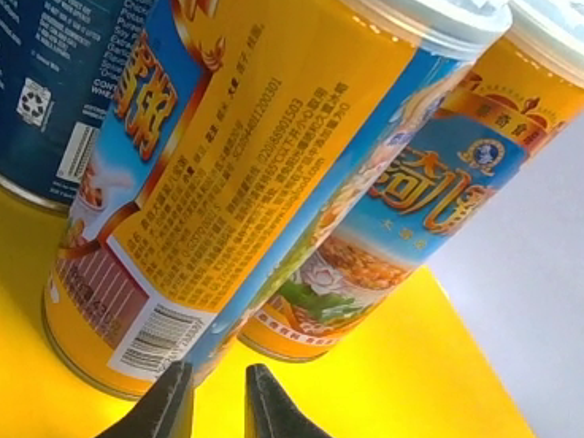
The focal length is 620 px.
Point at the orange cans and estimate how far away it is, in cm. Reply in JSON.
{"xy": [254, 162], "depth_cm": 12.6}
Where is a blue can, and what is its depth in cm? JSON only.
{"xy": [56, 51], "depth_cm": 18.1}
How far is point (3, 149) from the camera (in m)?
0.21
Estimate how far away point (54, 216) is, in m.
0.23
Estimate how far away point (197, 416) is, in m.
0.20
